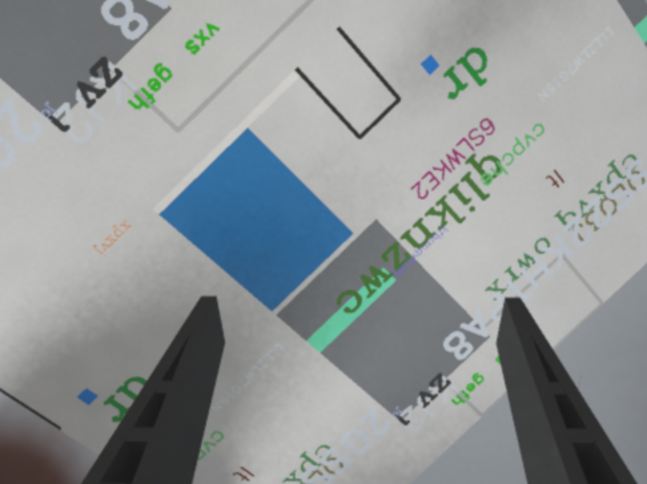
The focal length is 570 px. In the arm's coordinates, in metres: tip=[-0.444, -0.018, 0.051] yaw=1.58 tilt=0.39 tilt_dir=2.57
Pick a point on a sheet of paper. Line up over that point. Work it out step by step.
Sheet of paper: at (294, 170)
Going straight down, the gripper lands at: (329, 258)
Error right in the image ≈ -0.009 m
Error up in the image ≈ 0.027 m
Image right, in the arm's axes = (cos(yaw), sin(yaw)) = (cos(1.58), sin(1.58)) = (-0.009, 1.000)
Image up, in the arm's axes = (-sin(yaw), cos(yaw)) = (-1.000, -0.009)
Move = error right × image right + error up × image up = -0.009 × (-0.009, 1.000) + 0.027 × (-1.000, -0.009) = (-0.027, -0.009) m
Goal = tip + move = (-0.444, -0.018) + (-0.027, -0.009) = (-0.471, -0.027) m
Distance to move = √((-0.027)² + (-0.009)²) = 0.028 m
Lined up before the move (within 0.02 m)? 0.028 ≥ 0.02, so no
